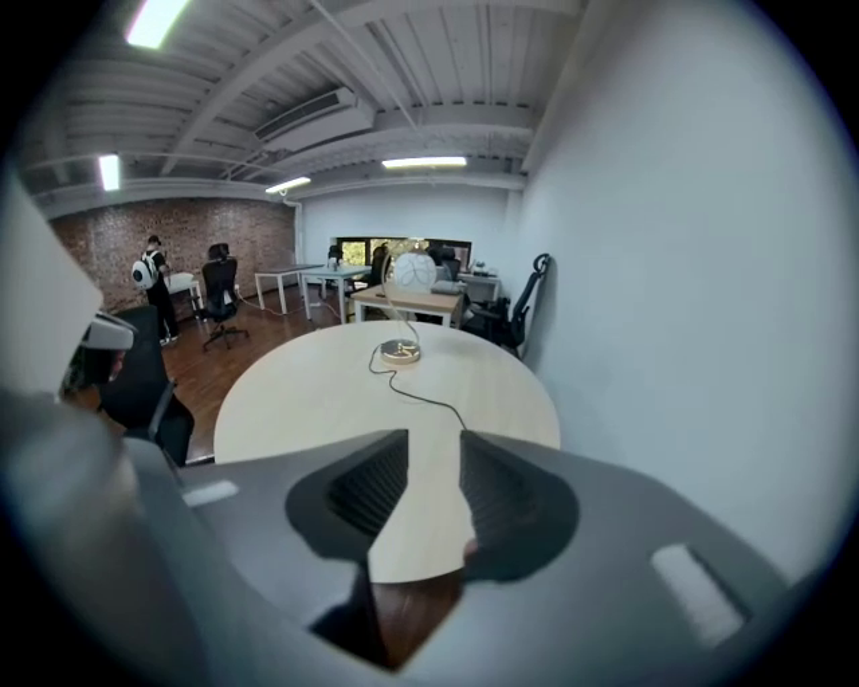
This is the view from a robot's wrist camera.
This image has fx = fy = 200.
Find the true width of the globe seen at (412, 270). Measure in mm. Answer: 118 millimetres
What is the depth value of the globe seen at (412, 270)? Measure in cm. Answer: 54.0 centimetres
